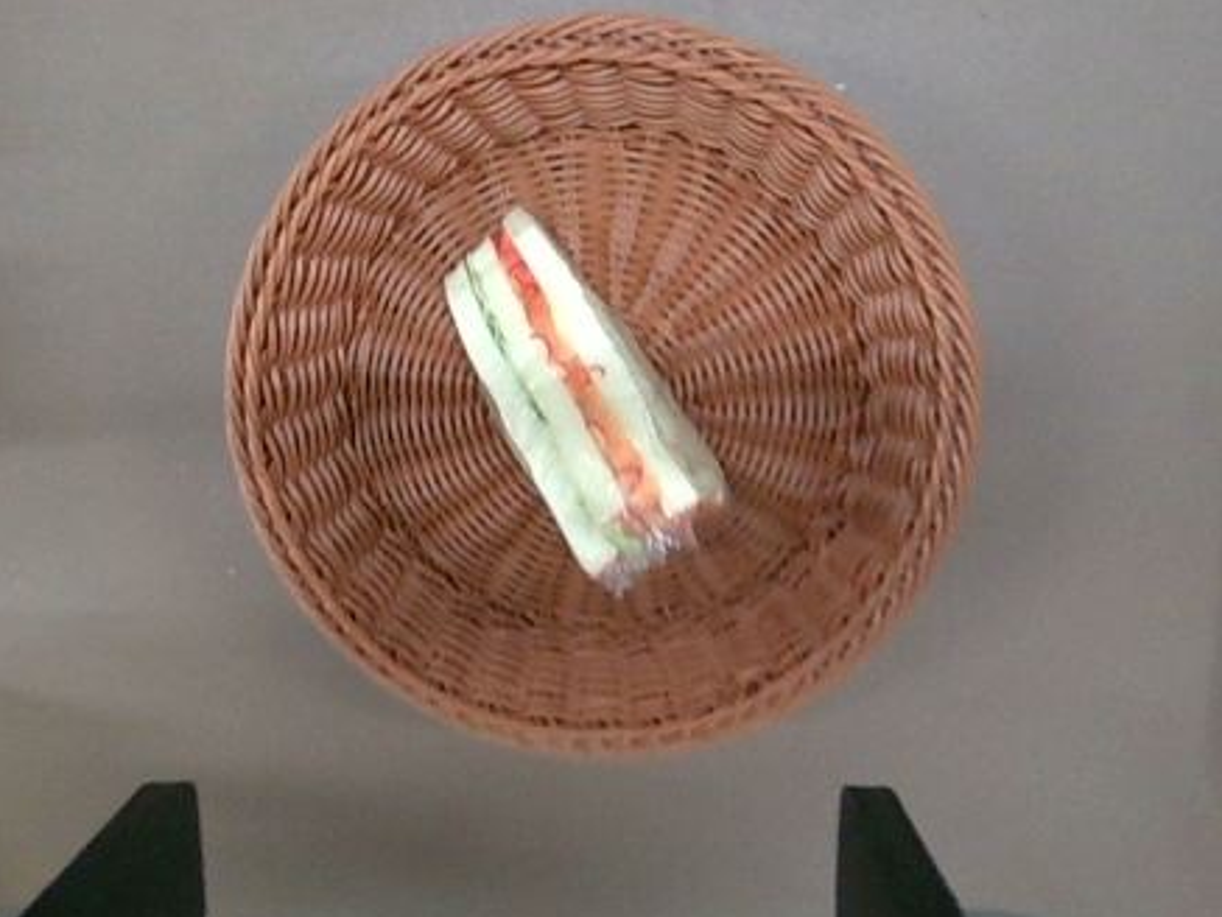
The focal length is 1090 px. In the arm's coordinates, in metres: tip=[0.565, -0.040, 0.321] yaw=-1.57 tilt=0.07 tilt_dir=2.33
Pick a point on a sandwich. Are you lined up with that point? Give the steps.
Sandwich: at (580, 406)
Where the gripper would land: (599, 481)
Error right in the image ≈ -0.007 m
Error up in the image ≈ 0.022 m
Image right, in the arm's axes = (cos(yaw), sin(yaw)) = (cos(-1.57), sin(-1.57)) = (0.001, -1.000)
Image up, in the arm's axes = (-sin(yaw), cos(yaw)) = (1.000, 0.001)
Move = error right × image right + error up × image up = -0.007 × (0.001, -1.000) + 0.022 × (1.000, 0.001) = (0.022, 0.007) m
Target = tip + move = (0.565, -0.040) + (0.022, 0.007) = (0.587, -0.033) m
Distance to move = √(0.022² + 0.007²) = 0.023 m
Lined up (within 0.02 m)? 0.023 ≥ 0.02, so no
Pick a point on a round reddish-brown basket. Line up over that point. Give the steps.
Round reddish-brown basket: at (826, 188)
Where the gripper would land: (599, 481)
Error right in the image ≈ 0.084 m
Error up in the image ≈ 0.097 m
Image right, in the arm's axes = (cos(yaw), sin(yaw)) = (cos(-1.57), sin(-1.57)) = (0.001, -1.000)
Image up, in the arm's axes = (-sin(yaw), cos(yaw)) = (1.000, 0.001)
Move = error right × image right + error up × image up = 0.084 × (0.001, -1.000) + 0.097 × (1.000, 0.001) = (0.097, -0.084) m
Target = tip + move = (0.565, -0.040) + (0.097, -0.084) = (0.662, -0.124) m
Distance to move = √(0.097² + (-0.084)²) = 0.128 m
Lined up before moving (within 0.02 m)? 0.128 ≥ 0.02, so no
